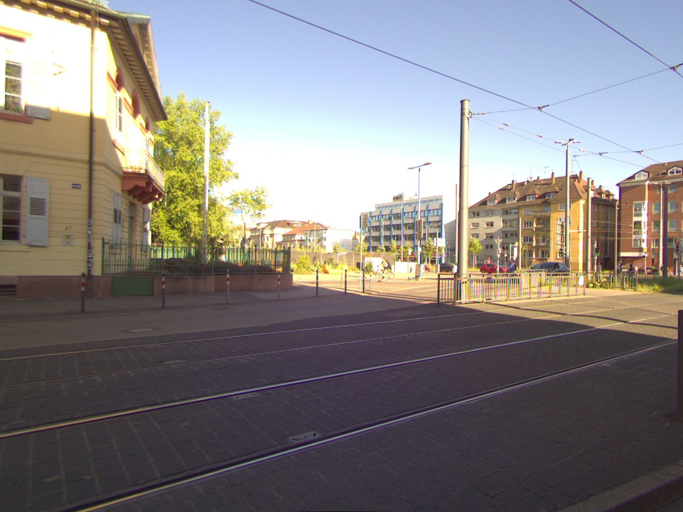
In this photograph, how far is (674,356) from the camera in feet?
20.1

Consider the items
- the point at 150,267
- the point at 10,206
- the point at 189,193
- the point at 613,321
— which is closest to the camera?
the point at 613,321

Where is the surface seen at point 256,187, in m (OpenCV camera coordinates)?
(-12.21, -9.38, 60.38)

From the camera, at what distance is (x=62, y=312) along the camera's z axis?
10420mm

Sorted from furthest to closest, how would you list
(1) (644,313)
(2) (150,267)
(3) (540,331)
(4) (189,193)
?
(4) (189,193), (2) (150,267), (1) (644,313), (3) (540,331)

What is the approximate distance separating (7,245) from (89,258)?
2.14 metres

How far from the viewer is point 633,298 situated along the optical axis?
51.1 feet

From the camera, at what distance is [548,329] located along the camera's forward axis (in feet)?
27.9

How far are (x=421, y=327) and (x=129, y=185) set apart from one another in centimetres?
1433

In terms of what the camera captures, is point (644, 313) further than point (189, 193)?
No

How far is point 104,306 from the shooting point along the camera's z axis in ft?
37.5

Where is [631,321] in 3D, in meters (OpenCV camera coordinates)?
(6.68, 1.46, 9.70)

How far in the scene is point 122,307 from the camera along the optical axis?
11.4 meters

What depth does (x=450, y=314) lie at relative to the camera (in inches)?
413

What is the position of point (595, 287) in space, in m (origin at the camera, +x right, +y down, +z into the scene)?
(12.18, 1.47, 20.19)

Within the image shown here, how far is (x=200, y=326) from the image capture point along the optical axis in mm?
8538

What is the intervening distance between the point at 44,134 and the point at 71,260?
384cm

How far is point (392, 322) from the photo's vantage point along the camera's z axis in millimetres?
9092

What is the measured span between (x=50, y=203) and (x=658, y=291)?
24.8 meters

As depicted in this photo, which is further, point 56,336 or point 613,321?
point 613,321

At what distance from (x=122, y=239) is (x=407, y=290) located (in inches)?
474

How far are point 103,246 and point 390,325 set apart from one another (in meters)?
11.0

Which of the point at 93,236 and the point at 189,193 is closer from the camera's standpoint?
the point at 93,236
